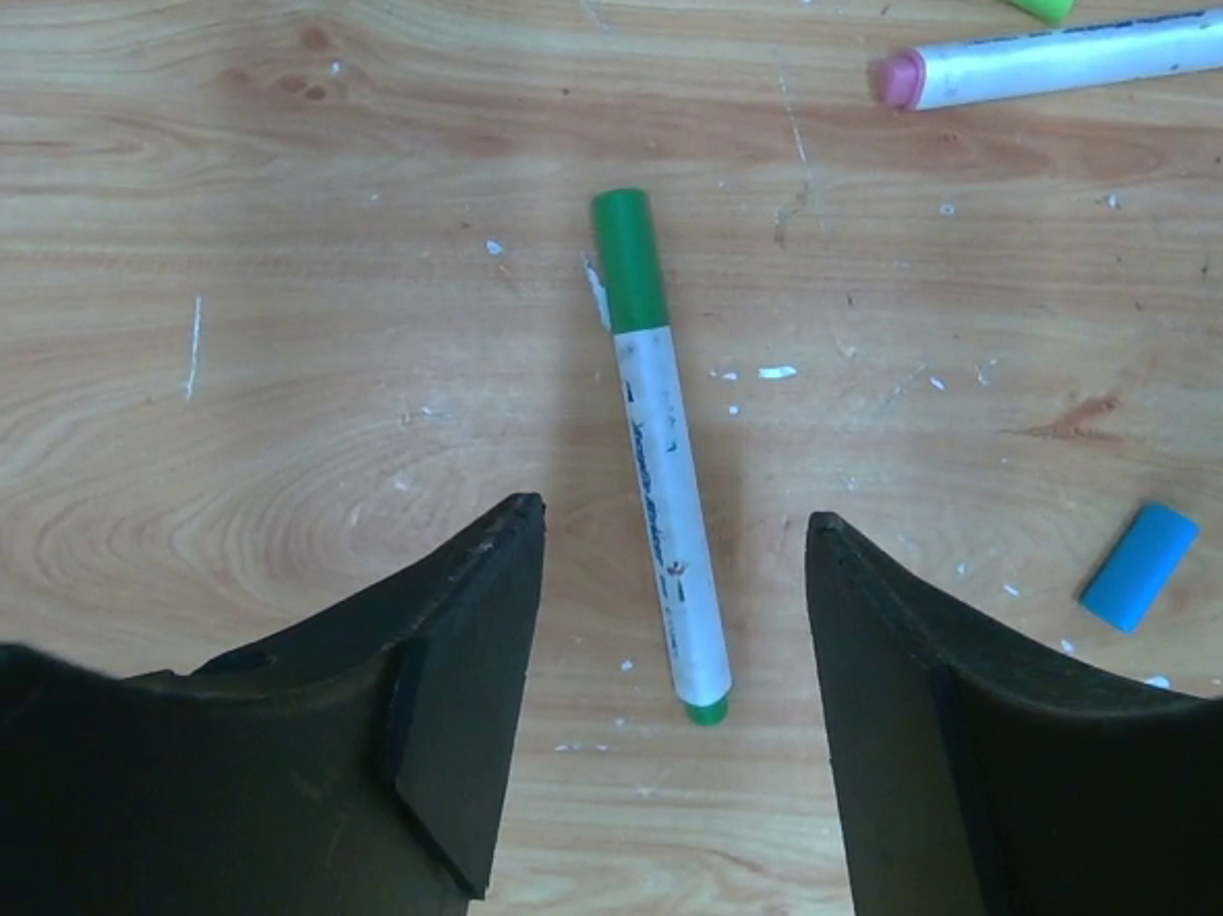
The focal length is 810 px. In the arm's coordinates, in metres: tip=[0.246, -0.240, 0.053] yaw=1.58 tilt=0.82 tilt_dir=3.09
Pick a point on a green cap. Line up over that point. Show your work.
Green cap: at (624, 226)
Spot straight below the gripper: (665, 501)
Offset right in the picture ≈ -0.009 m
Offset up in the picture ≈ 0.060 m
Picture right, in the arm's axes = (cos(yaw), sin(yaw)) = (cos(1.58), sin(1.58)) = (-0.009, 1.000)
Picture up, in the arm's axes = (-sin(yaw), cos(yaw)) = (-1.000, -0.009)
Move = offset right · picture right + offset up · picture up = -0.009 · (-0.009, 1.000) + 0.060 · (-1.000, -0.009) = (-0.060, -0.010) m
New position = tip + move = (0.246, -0.240) + (-0.060, -0.010) = (0.186, -0.250) m
Length of the move = √((-0.060)² + (-0.010)²) = 0.061 m
Already lined up (within 0.02 m)? 0.061 ≥ 0.02, so no
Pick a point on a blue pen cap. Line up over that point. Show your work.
Blue pen cap: at (1149, 552)
Spot straight below the gripper: (665, 501)
Offset right in the picture ≈ 0.115 m
Offset up in the picture ≈ -0.011 m
Picture right, in the arm's axes = (cos(yaw), sin(yaw)) = (cos(1.58), sin(1.58)) = (-0.009, 1.000)
Picture up, in the arm's axes = (-sin(yaw), cos(yaw)) = (-1.000, -0.009)
Move = offset right · picture right + offset up · picture up = 0.115 · (-0.009, 1.000) + (-0.011) · (-1.000, -0.009) = (0.010, 0.115) m
New position = tip + move = (0.246, -0.240) + (0.010, 0.115) = (0.256, -0.125) m
Length of the move = √(0.010² + 0.115²) = 0.115 m
Already lined up (within 0.02 m)? 0.115 ≥ 0.02, so no
